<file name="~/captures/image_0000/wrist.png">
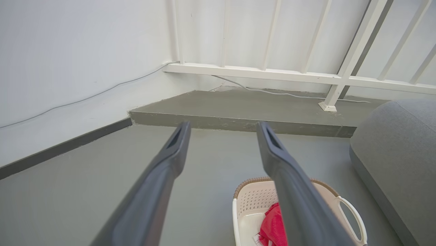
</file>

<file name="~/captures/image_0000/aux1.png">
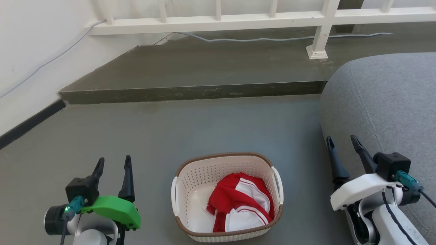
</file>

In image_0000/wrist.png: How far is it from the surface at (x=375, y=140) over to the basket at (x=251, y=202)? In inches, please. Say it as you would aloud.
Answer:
Eighteen inches.
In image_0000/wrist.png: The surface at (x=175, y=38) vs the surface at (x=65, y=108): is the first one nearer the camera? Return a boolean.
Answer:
False
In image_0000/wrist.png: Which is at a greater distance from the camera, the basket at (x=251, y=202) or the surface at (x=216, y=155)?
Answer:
The surface at (x=216, y=155).
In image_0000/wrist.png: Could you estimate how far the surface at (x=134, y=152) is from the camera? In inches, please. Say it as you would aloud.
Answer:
Twenty-seven inches.
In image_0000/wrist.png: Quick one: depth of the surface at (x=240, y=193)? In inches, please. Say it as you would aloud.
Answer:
Seventeen inches.
